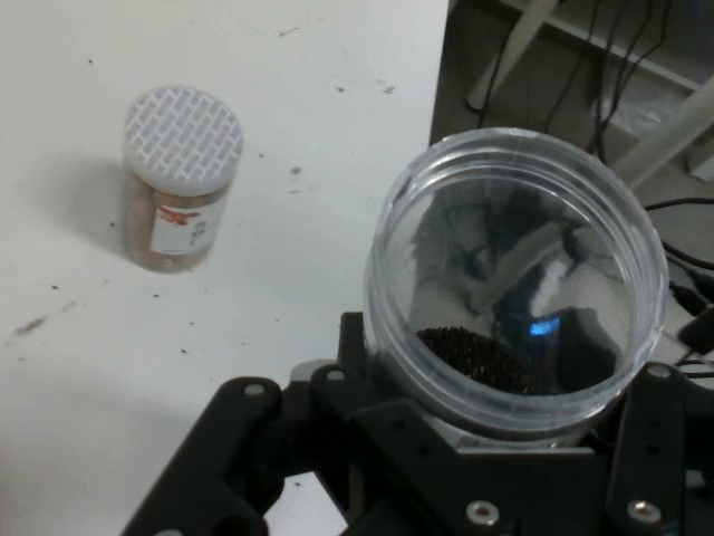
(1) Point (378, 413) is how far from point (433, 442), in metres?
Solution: 0.013 m.
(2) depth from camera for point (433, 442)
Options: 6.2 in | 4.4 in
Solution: 4.4 in
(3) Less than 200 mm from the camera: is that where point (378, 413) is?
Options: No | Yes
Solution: Yes
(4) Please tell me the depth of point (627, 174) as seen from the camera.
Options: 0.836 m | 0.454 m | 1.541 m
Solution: 0.836 m
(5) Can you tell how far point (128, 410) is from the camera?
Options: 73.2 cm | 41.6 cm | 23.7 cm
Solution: 41.6 cm
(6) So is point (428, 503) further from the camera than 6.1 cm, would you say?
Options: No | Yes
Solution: Yes
